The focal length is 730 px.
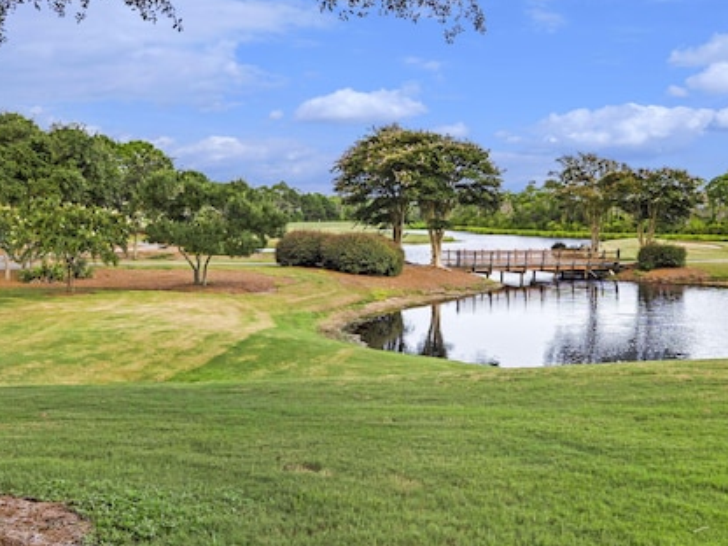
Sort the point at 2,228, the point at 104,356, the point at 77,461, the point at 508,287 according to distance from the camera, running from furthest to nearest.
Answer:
1. the point at 508,287
2. the point at 2,228
3. the point at 104,356
4. the point at 77,461

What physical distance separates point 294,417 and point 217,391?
310 cm

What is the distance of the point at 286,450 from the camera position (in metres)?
6.96

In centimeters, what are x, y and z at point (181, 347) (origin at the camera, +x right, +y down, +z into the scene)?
(-477, 196, 1985)

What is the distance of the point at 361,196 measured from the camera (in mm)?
48511

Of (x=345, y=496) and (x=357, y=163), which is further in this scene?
(x=357, y=163)

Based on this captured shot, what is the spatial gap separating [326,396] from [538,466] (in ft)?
15.7

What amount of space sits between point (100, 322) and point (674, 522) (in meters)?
19.2

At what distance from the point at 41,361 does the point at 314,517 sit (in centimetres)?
1441

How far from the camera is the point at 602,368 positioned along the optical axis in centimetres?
1332

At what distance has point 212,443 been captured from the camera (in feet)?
24.3

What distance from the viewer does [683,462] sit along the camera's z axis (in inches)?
243

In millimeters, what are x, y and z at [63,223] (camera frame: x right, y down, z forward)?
(-10485, -1753, 26979)

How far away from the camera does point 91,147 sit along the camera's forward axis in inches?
1874

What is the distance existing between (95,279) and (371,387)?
23834 mm

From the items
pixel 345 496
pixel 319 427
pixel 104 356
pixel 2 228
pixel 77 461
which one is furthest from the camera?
pixel 2 228

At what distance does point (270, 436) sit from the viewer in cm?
763

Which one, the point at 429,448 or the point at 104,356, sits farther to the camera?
the point at 104,356

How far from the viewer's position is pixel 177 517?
500 centimetres

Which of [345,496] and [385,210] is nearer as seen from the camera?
[345,496]

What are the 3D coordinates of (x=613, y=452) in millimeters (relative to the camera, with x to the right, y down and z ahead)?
(2313, 1667, 6601)

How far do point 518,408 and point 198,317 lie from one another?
52.0 feet

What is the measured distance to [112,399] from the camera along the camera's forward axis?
10.5 metres
